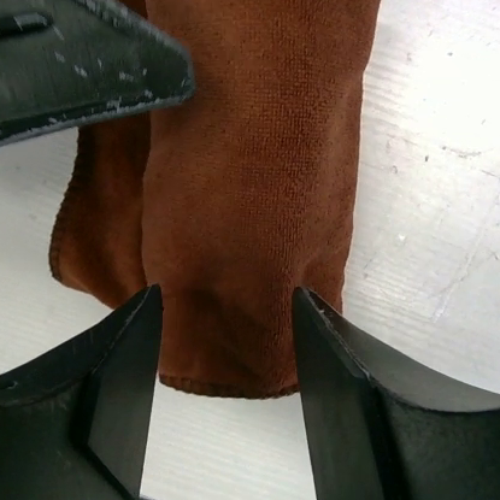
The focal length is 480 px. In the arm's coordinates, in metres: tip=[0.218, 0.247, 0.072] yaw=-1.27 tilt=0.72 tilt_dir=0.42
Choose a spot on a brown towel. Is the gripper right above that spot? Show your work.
Brown towel: pixel (251, 176)
Spot straight below the gripper: (227, 292)
Error right in the picture ≈ 0.008 m
Error up in the picture ≈ 0.038 m
Picture right, in the arm's axes = (cos(yaw), sin(yaw)) = (cos(-1.27), sin(-1.27)) = (0.296, -0.955)
Picture up, in the arm's axes = (-sin(yaw), cos(yaw)) = (0.955, 0.296)
Move = error right · picture right + error up · picture up = 0.008 · (0.296, -0.955) + 0.038 · (0.955, 0.296) = (0.039, 0.004) m
New position = tip + move = (0.218, 0.247) + (0.039, 0.004) = (0.257, 0.251) m
Distance to move = √(0.039² + 0.004²) = 0.039 m
Lined up (within 0.02 m)? 0.039 ≥ 0.02, so no
